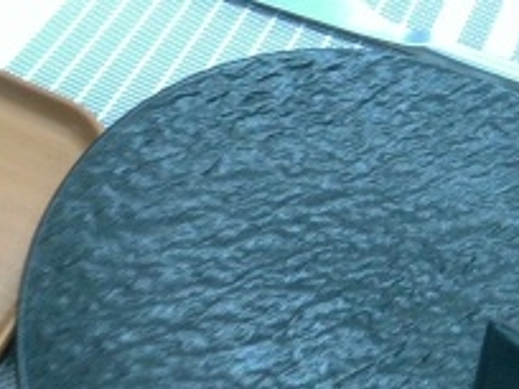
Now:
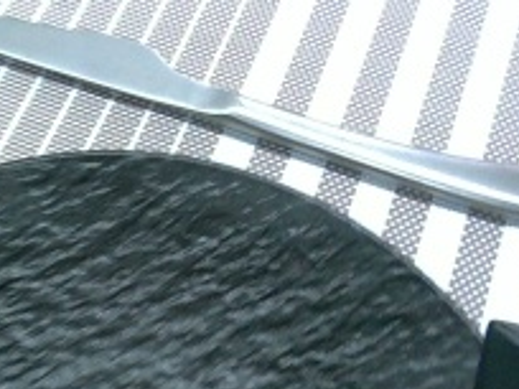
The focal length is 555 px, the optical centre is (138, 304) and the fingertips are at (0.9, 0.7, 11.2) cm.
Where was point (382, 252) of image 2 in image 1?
out of view
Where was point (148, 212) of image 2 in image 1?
[381, 93]
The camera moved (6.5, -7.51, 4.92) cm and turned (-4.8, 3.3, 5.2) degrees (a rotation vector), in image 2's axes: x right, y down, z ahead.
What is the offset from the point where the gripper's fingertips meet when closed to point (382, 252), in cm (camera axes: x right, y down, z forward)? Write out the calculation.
Same point in image 1: out of view, so can't triangulate
Estimated depth ≈ 13.8 cm
Right of the camera = (x − centre x) × depth / focal length = (382 − 138) × 13.8 / 555 = 6.1 cm
Down from the camera = (y − centre y) × depth / focal length = (252 − 304) × 13.8 / 555 = -1.3 cm
Offset = (right, down, depth) − fingertips = (6.1, -1.3, 13.8) − (0.9, 0.7, 11.2) = (5.2, -2.0, 2.6) cm
Would the fingertips close on that exact spot? no
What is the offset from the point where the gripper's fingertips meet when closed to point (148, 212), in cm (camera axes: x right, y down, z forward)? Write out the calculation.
Same point in image 1: (381, 93)
Lens distortion: small
Corrected for the turn = (381, 93) rotated by (4.8, -3.3, -5.2) degrees = (330, 23)
Disparity in y = 23 − 212 = -189 px
Pixels from centre = 23 − 304 = -281 px
Depth = (focal length × move down − pixels from centre × move ahead) / disparity = (555 × (-7.51) − (-281) × 4.92) / (-189) = (-4168.05 − (-1382.52)) / (-189) = -2785.53 / (-189) = 14.7 cm
Right of the camera = (x − centre x) × depth / focal length = (148 − 138) × 14.7 / 555 = 0.3 cm
Down from the camera = (y − centre y) × depth / focal length = (212 − 304) × 14.7 / 555 = -2.4 cm
Offset = (right, down, depth) − fingertips = (0.3, -2.4, 14.7) − (0.9, 0.7, 11.2) = (-0.6, -3.1, 3.5) cm
Would the fingertips close on that exact spot? no
